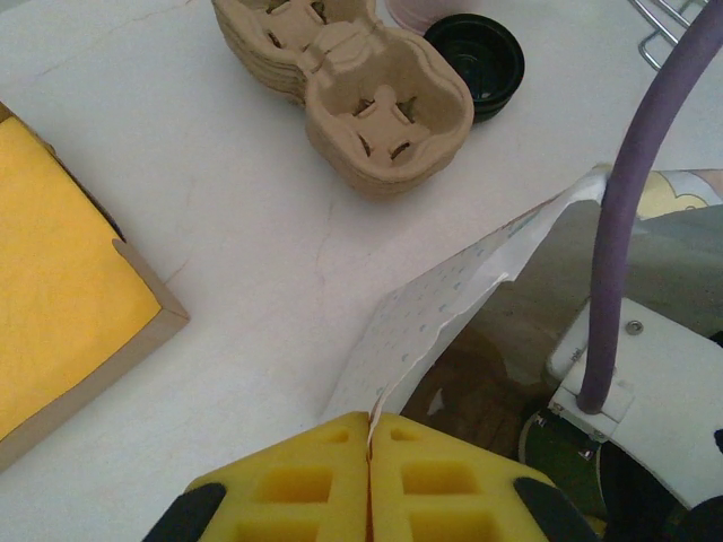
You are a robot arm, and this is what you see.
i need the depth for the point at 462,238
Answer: It's about 37.6 cm away.
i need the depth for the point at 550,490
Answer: It's about 6.1 cm away.
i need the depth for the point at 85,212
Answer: It's about 32.8 cm away.
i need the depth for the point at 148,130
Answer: It's about 37.1 cm away.
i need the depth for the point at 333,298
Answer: It's about 35.4 cm away.
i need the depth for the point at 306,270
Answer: It's about 35.7 cm away.
